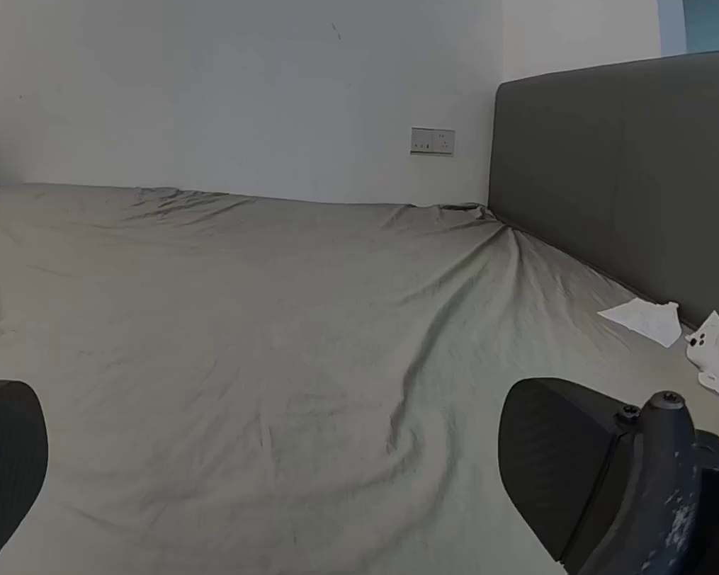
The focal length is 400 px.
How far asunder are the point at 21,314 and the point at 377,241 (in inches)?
32.51

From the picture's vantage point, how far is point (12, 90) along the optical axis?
1116mm

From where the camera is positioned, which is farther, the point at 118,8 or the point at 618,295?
the point at 118,8

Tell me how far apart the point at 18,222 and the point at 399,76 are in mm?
1382

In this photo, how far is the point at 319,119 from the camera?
1.382 metres

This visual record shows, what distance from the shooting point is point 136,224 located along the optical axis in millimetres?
954

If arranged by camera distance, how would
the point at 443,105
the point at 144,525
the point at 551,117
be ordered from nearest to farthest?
1. the point at 144,525
2. the point at 551,117
3. the point at 443,105

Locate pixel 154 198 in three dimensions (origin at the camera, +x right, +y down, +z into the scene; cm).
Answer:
(-70.8, -28.8, 123.9)

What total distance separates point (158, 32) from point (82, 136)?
535 mm

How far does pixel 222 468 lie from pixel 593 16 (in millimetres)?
1285

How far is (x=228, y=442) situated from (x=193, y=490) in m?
0.069

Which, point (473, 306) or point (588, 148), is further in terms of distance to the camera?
point (588, 148)

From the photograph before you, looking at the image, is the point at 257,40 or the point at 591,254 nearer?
the point at 591,254

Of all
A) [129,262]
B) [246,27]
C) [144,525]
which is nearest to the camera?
[144,525]

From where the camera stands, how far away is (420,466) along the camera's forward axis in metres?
0.378

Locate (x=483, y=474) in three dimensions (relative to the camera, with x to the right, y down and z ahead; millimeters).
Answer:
(125, 187, 369)

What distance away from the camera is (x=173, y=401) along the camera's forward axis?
40.7 centimetres

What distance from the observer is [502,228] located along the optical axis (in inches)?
50.41

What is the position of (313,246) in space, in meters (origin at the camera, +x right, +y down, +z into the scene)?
(-0.111, -0.100, 0.970)

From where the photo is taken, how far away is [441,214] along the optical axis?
4.648ft

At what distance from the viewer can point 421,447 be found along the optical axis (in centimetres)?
40.1

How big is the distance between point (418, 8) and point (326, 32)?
0.377 metres

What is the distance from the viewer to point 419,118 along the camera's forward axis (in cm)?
143.5
